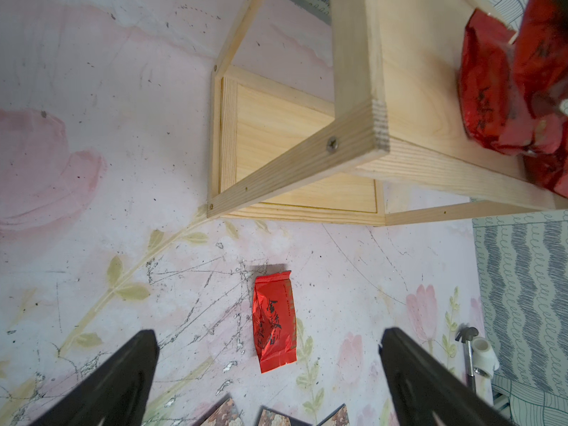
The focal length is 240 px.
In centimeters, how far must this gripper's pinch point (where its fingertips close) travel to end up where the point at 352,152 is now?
7.8

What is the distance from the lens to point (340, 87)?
0.338 ft

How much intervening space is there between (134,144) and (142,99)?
50 millimetres

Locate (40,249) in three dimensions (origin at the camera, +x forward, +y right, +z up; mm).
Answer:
(196, -214, -30)

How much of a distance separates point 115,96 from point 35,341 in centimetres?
22.5

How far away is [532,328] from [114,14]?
971 millimetres

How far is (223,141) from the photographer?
27.5 cm

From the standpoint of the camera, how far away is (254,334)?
0.292m

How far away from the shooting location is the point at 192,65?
0.289 meters

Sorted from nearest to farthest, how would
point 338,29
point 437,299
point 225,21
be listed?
point 338,29
point 225,21
point 437,299

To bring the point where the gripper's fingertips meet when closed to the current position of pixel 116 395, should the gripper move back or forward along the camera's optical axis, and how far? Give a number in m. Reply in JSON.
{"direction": "back", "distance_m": 0.027}

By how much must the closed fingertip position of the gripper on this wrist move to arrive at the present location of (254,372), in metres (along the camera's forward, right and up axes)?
(0.194, -0.030, -0.132)

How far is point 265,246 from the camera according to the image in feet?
1.043

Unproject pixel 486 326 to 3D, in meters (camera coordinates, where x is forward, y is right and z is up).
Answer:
(0.681, 0.538, -0.284)

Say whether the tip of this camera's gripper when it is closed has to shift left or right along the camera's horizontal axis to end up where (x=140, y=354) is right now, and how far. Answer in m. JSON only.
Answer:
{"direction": "left", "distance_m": 0.045}

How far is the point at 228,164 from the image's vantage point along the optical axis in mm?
277

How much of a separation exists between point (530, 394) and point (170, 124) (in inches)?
36.55

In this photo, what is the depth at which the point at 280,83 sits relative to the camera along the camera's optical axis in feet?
1.085

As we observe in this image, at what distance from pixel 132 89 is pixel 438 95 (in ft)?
0.945

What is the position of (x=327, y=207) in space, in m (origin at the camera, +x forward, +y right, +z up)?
(0.358, 0.063, 0.008)

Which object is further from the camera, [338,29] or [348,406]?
[348,406]

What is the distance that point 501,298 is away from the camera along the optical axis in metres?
0.662

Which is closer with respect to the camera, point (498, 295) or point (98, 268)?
point (98, 268)

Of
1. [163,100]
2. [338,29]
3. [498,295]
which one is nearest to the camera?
[338,29]

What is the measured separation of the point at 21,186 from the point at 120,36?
0.583ft

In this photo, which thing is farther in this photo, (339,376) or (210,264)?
(339,376)

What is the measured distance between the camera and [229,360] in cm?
27.6
